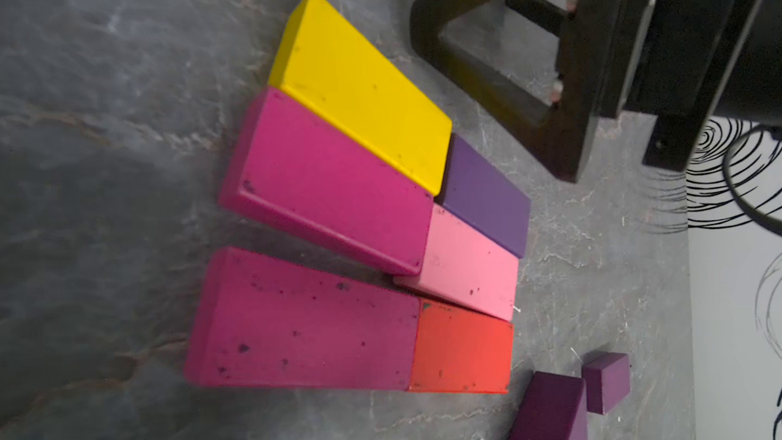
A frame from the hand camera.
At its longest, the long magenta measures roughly 2.4 inches.
